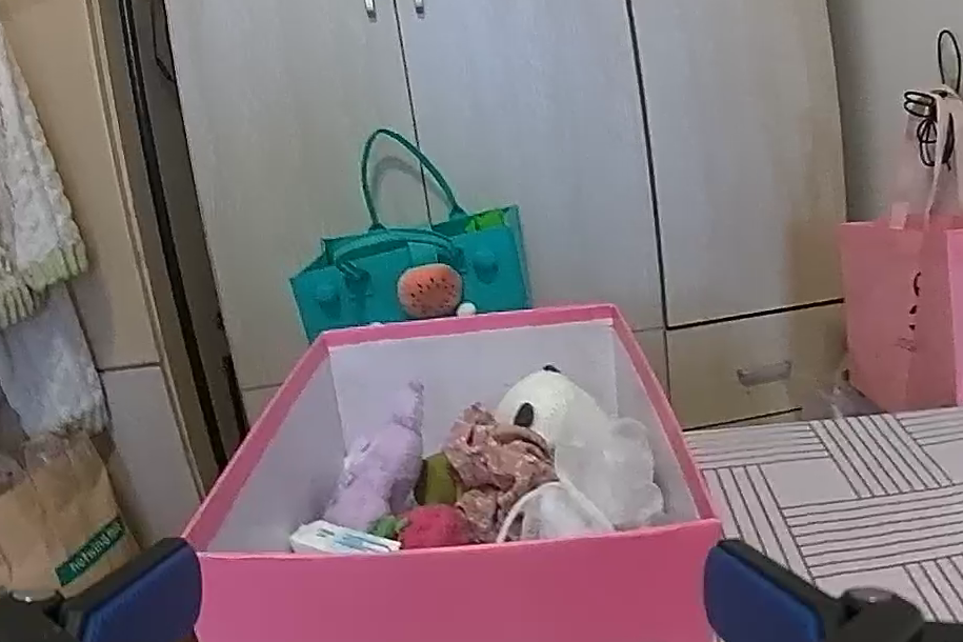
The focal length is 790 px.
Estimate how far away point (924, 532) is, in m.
0.396
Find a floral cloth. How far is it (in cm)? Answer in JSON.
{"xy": [494, 466], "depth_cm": 41.8}
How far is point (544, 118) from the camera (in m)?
1.152
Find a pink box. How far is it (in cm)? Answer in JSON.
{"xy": [437, 629], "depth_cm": 27.7}
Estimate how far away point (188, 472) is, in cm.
144.4
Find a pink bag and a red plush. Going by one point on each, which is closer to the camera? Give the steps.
Pink bag: pixel (920, 314), depth ≈ 86.7 cm
Red plush: pixel (437, 526), depth ≈ 41.3 cm
Compare the depths: 41.3 < 86.7
Closer to the camera: red plush
